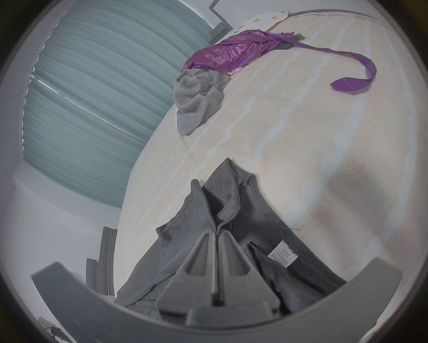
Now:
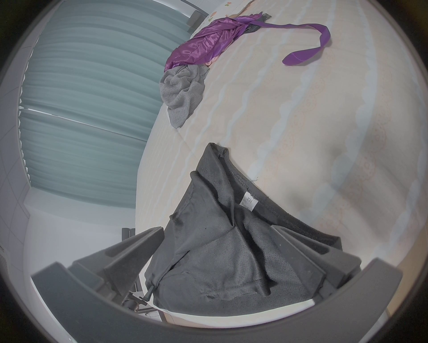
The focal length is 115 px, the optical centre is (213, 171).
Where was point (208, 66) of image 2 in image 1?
[230, 76]
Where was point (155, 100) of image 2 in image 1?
[163, 103]
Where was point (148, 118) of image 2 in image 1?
[152, 119]
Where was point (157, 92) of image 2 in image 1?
[166, 95]
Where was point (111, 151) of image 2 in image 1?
[108, 145]
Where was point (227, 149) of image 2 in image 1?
[254, 176]
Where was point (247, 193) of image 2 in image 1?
[282, 243]
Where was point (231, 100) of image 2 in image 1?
[261, 115]
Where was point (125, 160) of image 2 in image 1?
[120, 158]
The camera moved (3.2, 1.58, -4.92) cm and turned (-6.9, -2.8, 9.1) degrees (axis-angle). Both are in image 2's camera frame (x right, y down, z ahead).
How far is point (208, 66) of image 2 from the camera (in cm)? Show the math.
Match in image 1: (230, 76)
Lens distortion: too large to triangulate
Depth by eye ≈ 32.2 cm
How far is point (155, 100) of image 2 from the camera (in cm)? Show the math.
Match in image 1: (163, 103)
Lens distortion: too large to triangulate
Depth by eye ≈ 121.4 cm
